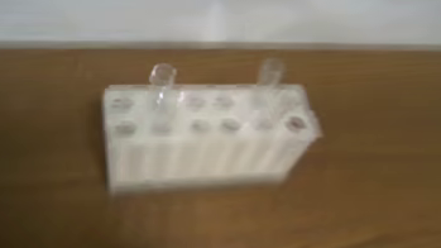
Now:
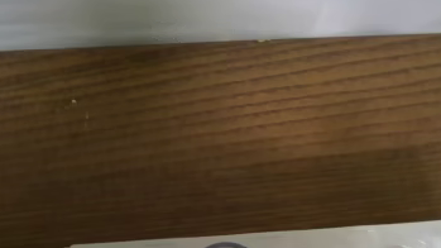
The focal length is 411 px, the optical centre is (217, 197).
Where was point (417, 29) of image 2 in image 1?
[262, 47]
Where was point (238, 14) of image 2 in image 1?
[170, 34]
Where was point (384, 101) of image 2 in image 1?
[245, 80]
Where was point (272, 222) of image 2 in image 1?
hidden
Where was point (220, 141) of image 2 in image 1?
hidden
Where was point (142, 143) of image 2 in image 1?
hidden
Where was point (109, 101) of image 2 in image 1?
[103, 75]
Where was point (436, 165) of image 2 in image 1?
hidden
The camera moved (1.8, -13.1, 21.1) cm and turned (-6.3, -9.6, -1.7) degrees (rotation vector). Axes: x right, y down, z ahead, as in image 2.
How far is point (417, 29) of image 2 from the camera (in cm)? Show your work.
Same point in image 1: (262, 47)
Lens distortion: small
Without the rotation = (262, 47) rotated by (6.3, 9.6, 1.7) degrees = (343, -11)
Shift in x = 343 − 417 = -74 px
Pixels from centre = 343 − 217 = 126 px
Depth = (focal length × move right − pixels from centre × move ahead) / shift = (411 × 1.8 − 126 × 21.1) / (-74) = (739.8 − 2658.6) / (-74) = -1918.8 / (-74) = 25.9 cm
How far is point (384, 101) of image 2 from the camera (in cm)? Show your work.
Same point in image 1: (245, 80)
Lens distortion: small
Without the rotation = (245, 80) rotated by (6.3, 9.6, 1.7) degrees = (323, 27)
Shift in y = 27 − 101 = -74 px
Pixels from centre = 27 − 197 = -170 px
Depth = (focal length × move down − pixels from centre × move ahead) / shift = (411 × (-13.1) − (-170) × 21.1) / (-74) = (-5384.1 − (-3587)) / (-74) = -1797.1 / (-74) = 24.3 cm
